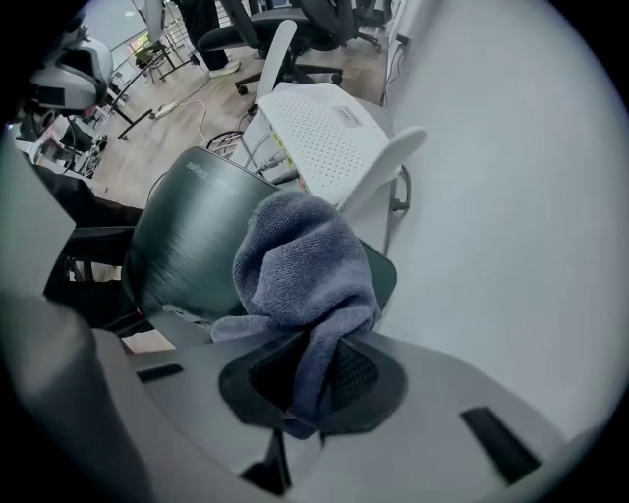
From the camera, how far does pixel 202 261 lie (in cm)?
10.1

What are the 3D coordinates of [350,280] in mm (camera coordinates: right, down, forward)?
(22, 20, 96)

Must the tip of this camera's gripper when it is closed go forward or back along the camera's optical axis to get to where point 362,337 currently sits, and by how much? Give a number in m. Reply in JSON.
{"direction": "back", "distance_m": 0.028}

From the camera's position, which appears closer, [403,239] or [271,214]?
[271,214]

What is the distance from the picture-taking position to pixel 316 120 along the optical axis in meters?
0.13

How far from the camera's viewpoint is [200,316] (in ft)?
0.32

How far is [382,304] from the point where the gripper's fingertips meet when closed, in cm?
6.2

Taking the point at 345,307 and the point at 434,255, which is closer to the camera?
the point at 345,307

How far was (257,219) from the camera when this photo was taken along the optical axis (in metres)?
0.10

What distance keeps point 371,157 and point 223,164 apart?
5.71 inches

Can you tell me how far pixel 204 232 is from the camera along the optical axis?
0.336ft

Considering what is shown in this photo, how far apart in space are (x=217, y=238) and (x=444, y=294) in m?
0.18

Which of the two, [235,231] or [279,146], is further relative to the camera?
[279,146]

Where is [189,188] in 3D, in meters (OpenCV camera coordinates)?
(-0.116, -0.057, 0.104)

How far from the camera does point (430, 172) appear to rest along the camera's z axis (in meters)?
0.15

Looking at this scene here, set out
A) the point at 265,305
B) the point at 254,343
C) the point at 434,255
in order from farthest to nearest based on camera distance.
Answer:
the point at 434,255 → the point at 265,305 → the point at 254,343

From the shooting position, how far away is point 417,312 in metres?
0.12

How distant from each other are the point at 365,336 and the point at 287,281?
0.06 m

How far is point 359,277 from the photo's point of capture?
0.10 meters

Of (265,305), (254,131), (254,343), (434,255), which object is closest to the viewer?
(254,343)

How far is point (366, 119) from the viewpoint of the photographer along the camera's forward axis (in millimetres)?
140

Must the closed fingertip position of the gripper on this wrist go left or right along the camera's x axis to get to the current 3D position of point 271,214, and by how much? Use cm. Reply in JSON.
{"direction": "left", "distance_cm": 2.4}

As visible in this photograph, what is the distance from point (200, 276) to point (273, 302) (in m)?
0.07

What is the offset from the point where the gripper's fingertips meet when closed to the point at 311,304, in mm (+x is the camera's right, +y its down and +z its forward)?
(3, -19, -15)

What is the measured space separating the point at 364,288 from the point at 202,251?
0.12 meters

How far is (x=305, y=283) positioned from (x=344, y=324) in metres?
0.04

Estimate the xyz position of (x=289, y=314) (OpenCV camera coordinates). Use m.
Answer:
(-0.018, 0.041, 0.089)
